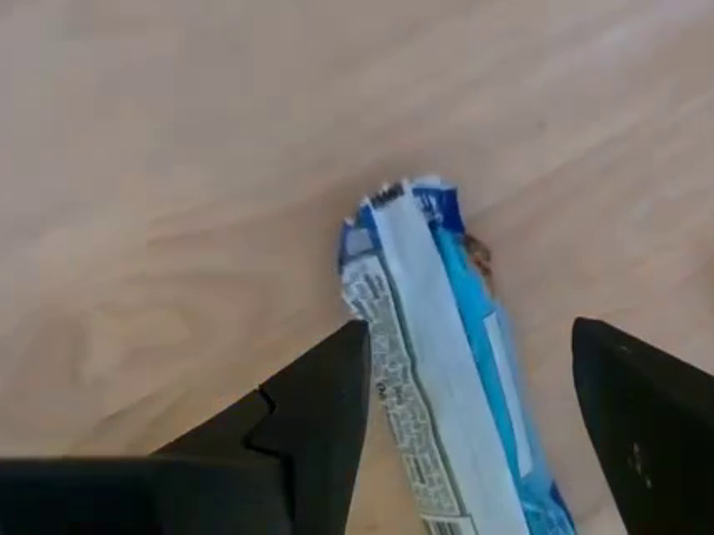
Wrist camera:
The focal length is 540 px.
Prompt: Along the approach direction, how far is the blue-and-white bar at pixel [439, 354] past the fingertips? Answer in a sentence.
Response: Only counting the approach direction, the blue-and-white bar at pixel [439, 354] is forward of the fingertip plane by 0.025 metres.

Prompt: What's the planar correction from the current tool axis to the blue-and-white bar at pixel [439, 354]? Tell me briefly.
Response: Move 0.005 metres to the left and 0.020 metres down.

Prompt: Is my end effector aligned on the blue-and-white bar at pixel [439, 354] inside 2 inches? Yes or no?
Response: yes

